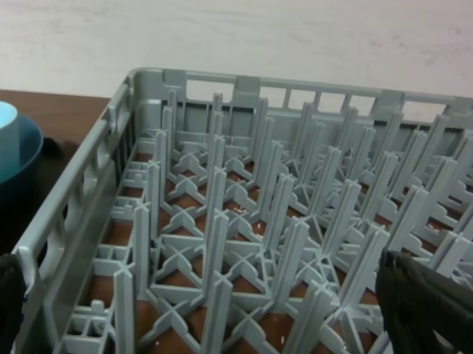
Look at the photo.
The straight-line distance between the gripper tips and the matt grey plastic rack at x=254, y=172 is thirty-three centimetres.
